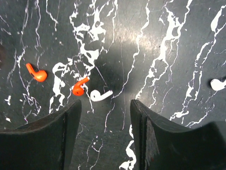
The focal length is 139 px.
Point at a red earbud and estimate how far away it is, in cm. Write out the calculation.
Location: (36, 75)
Edge pixels: (27, 69), (46, 78)
Span in pixels = √((46 - 27)² + (78 - 69)²) = 21 px
Real span ≈ 2.8 cm
Distance = focal length × real span / span in pixels = 139 × 2.8 / 21 = 18.5 cm
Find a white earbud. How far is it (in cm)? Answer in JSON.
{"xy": [95, 96], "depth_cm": 20.1}
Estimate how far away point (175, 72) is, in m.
0.202
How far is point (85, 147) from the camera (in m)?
0.236
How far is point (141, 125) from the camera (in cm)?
9.5
